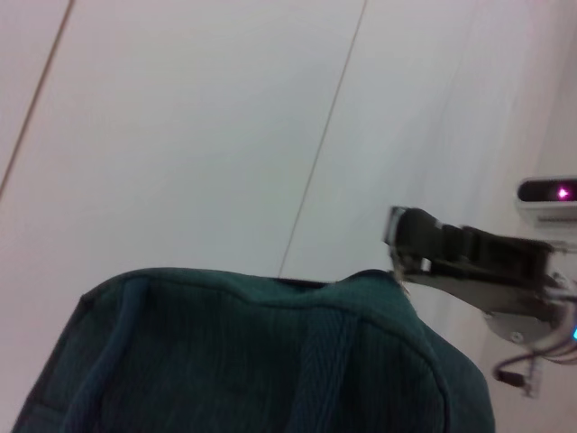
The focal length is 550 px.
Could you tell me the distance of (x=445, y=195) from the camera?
109.3 centimetres

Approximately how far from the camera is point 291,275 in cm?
73.3

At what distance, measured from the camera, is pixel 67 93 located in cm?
43.3

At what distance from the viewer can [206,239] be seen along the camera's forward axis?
590 millimetres

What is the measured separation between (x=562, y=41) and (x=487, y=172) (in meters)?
0.53

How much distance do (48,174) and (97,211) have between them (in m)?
0.06

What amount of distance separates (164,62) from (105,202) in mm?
137

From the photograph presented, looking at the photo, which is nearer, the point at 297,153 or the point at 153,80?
the point at 153,80

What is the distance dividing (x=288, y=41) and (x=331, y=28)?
0.285 ft

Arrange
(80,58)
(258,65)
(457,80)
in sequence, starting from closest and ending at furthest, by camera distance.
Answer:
(80,58), (258,65), (457,80)

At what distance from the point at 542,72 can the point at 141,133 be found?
48.74 inches

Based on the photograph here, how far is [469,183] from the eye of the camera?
1.18 metres

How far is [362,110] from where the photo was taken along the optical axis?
2.576 ft

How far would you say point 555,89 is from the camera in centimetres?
153.3

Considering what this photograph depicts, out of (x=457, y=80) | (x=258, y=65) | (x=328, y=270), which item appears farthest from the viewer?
(x=457, y=80)

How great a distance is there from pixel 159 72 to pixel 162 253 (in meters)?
0.17

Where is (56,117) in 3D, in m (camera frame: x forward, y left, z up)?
(0.430, 0.176, 0.079)

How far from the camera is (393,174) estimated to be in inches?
35.48

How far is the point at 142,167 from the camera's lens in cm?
50.5

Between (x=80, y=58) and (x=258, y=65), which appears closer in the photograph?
(x=80, y=58)

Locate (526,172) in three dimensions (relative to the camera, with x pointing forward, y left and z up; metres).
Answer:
(1.501, -0.661, 0.126)

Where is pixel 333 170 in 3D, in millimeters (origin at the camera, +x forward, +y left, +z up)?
(758, -69, 68)

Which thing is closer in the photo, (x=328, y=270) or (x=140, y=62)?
(x=140, y=62)
